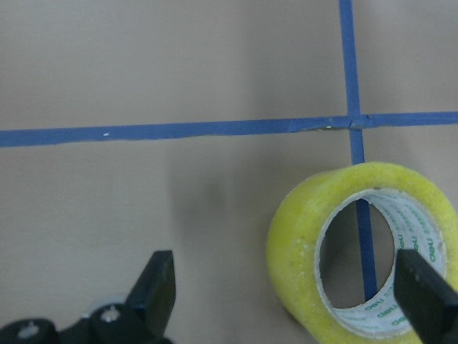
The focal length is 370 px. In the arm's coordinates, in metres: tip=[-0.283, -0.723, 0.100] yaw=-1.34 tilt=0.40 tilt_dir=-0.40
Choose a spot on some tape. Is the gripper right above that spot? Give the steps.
Tape: pixel (372, 330)
Spot straight below the gripper: (248, 245)
Error right in the image ≈ 0.061 m
Error up in the image ≈ -0.045 m
Image right, in the arm's axes = (cos(yaw), sin(yaw)) = (cos(-1.34), sin(-1.34)) = (0.229, -0.973)
Image up, in the arm's axes = (-sin(yaw), cos(yaw)) = (0.973, 0.229)
Move = error right * image right + error up * image up = 0.061 * (0.229, -0.973) + (-0.045) * (0.973, 0.229) = (-0.030, -0.070) m
Target = tip + move = (-0.283, -0.723) + (-0.030, -0.070) = (-0.313, -0.793) m
Distance to move = sqrt((-0.030)^2 + (-0.070)^2) = 0.076 m
Lined up (within 0.02 m)? 0.076 >= 0.02, so no
